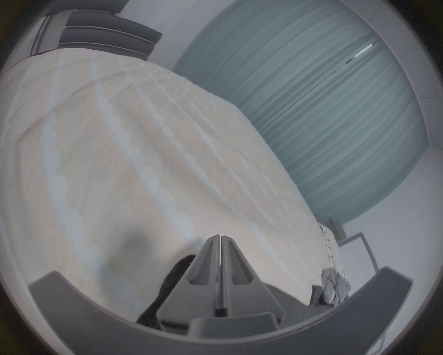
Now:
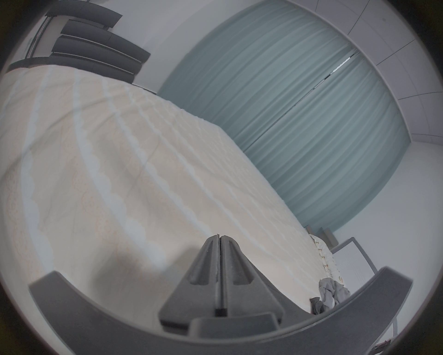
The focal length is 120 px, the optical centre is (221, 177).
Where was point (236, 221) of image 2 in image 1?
[247, 189]
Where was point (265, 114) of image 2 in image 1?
[283, 94]
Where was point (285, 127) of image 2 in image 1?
[304, 110]
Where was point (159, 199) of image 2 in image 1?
[174, 156]
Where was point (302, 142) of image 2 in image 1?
[320, 127]
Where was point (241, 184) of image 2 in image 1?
[255, 159]
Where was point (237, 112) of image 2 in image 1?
[254, 91]
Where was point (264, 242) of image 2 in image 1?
[273, 215]
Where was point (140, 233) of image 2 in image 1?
[154, 181]
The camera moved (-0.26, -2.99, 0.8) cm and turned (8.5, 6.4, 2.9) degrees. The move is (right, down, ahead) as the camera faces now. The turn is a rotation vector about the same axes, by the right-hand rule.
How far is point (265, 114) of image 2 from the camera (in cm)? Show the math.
In image 1: (283, 94)
Lens distortion: too large to triangulate
Depth by eye ≈ 119.1 cm
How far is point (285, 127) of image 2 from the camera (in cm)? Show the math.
In image 1: (304, 110)
Lens distortion: too large to triangulate
Depth by eye ≈ 115.3 cm
